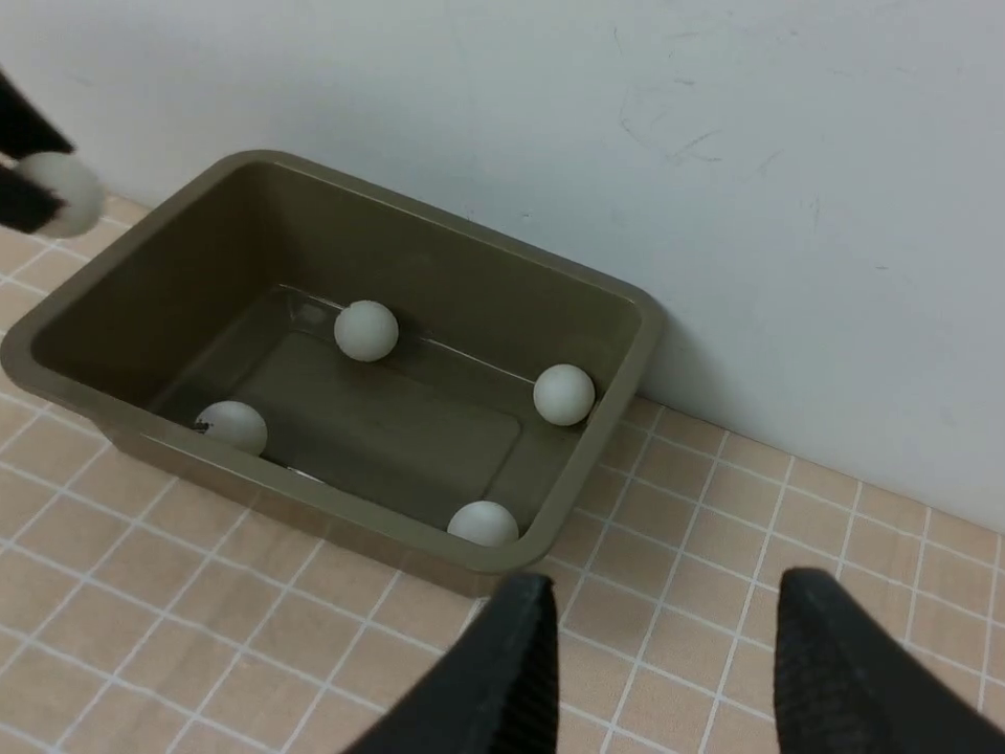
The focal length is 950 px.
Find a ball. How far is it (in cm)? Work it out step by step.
Location: (563, 389)
Edges: (542, 416), (584, 374)
Apparent size = √((584 − 542)² + (416 − 374)²) = 59 px
Real size ≈ 3.9 cm
Distance from the camera = focal length × real size / apparent size = 950 × 3.9 / 59 = 62.8 cm
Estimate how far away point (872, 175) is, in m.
0.502
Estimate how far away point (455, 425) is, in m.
0.619
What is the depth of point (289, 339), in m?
0.641
